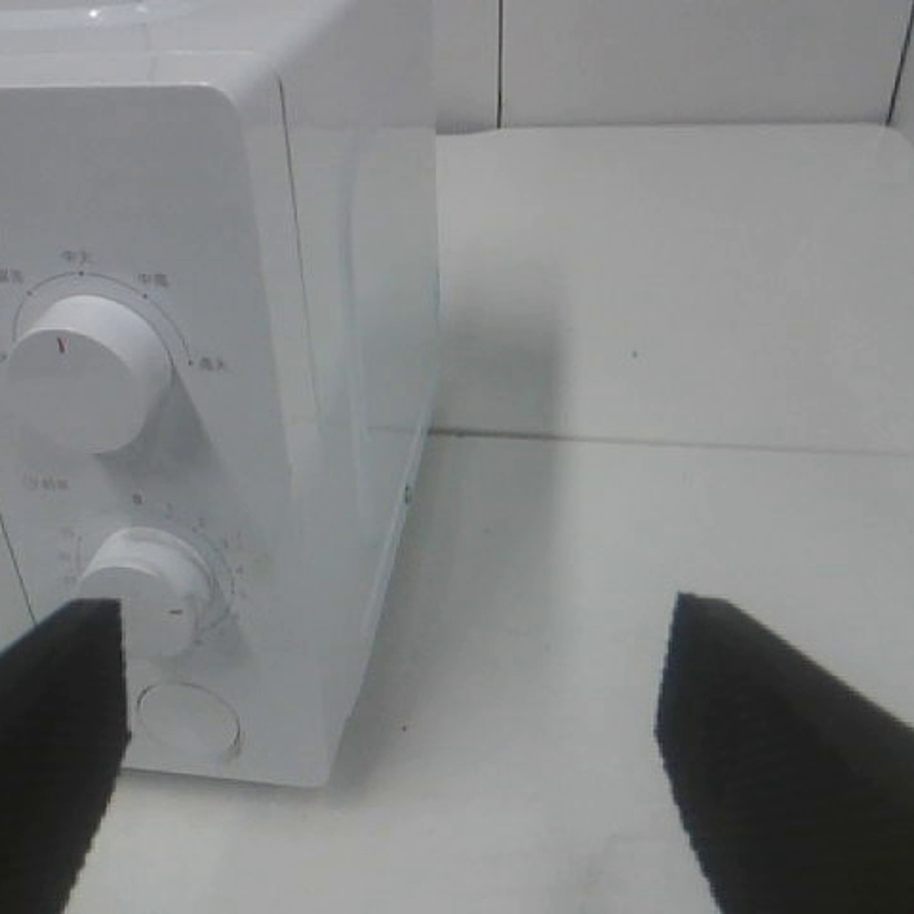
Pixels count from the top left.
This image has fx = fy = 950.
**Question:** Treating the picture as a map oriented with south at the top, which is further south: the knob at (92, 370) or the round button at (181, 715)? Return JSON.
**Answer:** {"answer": "the knob"}

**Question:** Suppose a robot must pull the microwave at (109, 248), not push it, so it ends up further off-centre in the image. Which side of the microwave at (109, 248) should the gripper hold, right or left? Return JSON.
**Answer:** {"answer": "left"}

